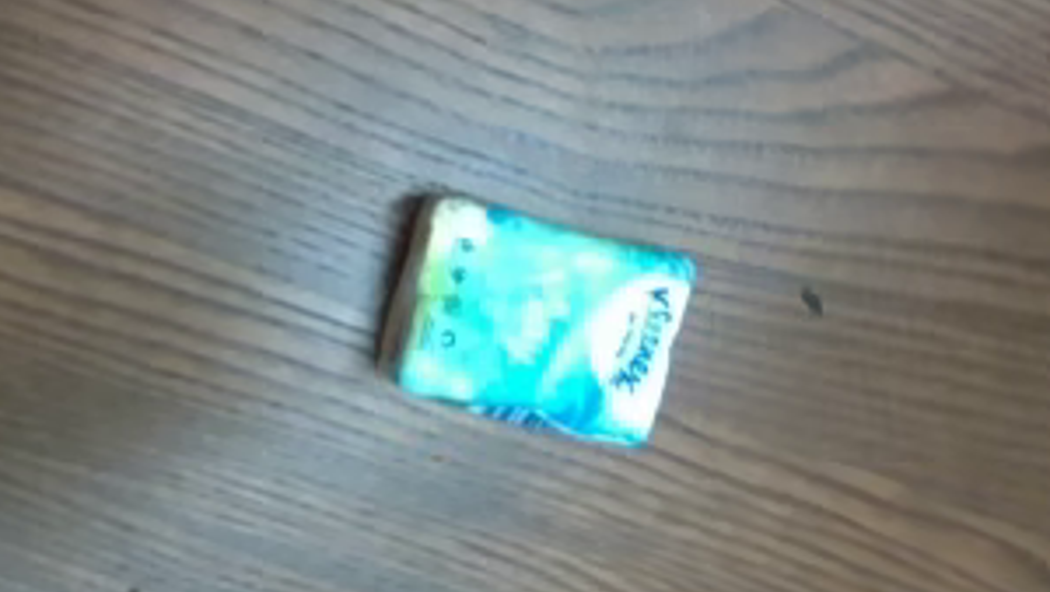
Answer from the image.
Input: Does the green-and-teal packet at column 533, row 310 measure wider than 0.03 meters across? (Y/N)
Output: Y.
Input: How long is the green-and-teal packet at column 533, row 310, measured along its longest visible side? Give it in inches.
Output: 2.9 inches.
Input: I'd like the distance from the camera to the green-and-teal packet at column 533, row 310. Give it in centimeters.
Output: 29.8 centimeters.
